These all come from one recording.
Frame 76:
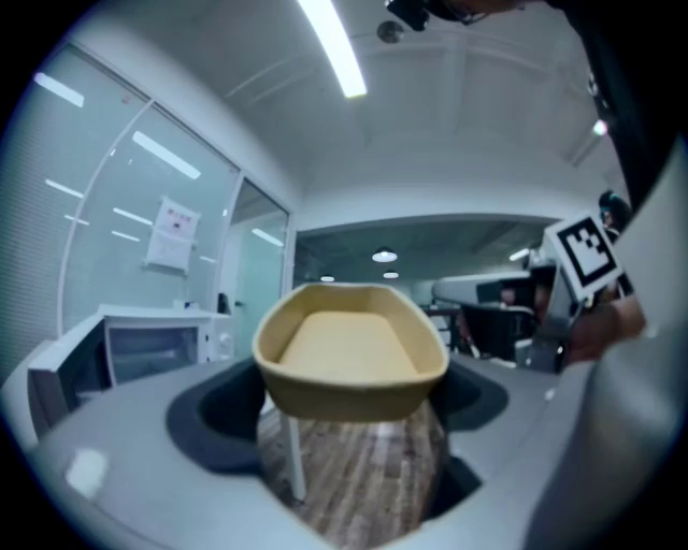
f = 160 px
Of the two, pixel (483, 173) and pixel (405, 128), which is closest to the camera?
Pixel (483, 173)
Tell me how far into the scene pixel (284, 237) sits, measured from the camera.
7.0 ft
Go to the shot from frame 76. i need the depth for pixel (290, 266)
7.1 ft
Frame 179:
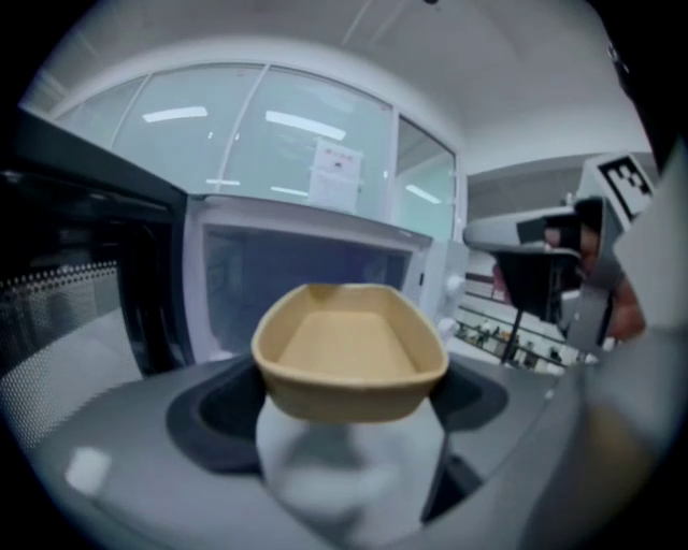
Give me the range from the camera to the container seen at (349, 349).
0.4 ft
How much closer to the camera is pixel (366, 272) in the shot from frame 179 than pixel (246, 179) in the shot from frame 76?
3.5 ft
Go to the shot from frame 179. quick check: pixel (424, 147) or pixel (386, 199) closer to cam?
Pixel (386, 199)
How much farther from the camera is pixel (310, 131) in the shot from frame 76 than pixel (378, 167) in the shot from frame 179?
3.0 ft
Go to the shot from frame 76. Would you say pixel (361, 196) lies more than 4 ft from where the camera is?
Yes
